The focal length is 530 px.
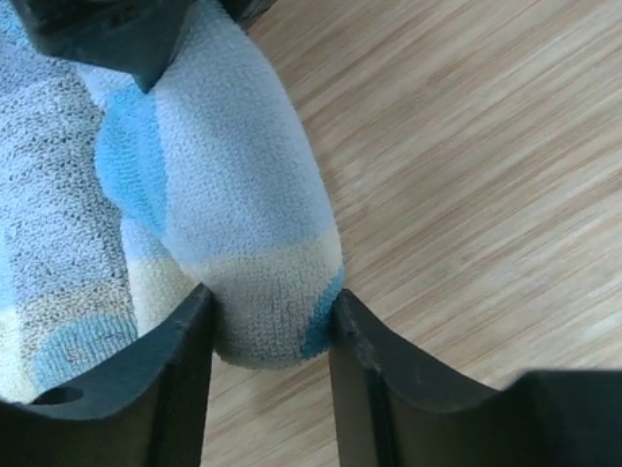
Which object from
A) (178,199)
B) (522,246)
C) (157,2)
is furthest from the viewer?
(522,246)

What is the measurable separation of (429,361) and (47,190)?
117mm

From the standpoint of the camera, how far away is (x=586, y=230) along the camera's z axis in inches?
5.73

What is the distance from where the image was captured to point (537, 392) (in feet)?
0.115

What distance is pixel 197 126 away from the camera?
122mm

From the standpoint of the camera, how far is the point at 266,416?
16.2 centimetres

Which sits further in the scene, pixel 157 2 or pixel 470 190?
pixel 470 190

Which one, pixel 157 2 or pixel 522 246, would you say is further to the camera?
pixel 522 246

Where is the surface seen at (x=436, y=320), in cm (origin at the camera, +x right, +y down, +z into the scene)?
(3.6, 2.5, 15.3)

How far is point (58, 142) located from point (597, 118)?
150mm

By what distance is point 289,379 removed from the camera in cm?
16.1

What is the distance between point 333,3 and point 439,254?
80 mm

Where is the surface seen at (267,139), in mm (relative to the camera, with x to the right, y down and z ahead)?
(-10, -22, 124)

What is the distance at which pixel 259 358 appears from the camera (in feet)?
0.447

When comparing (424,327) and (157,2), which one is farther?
(424,327)

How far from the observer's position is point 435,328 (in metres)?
0.153

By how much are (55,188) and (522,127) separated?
0.436ft

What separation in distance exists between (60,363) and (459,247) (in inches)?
4.61

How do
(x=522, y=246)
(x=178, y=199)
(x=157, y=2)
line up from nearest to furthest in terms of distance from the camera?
(x=157, y=2), (x=178, y=199), (x=522, y=246)

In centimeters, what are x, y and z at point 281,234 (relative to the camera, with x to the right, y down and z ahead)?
(-0.7, 0.0, 12.7)

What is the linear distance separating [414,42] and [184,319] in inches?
3.97

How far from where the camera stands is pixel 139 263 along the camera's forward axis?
14.4 cm

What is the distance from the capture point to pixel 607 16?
144 millimetres
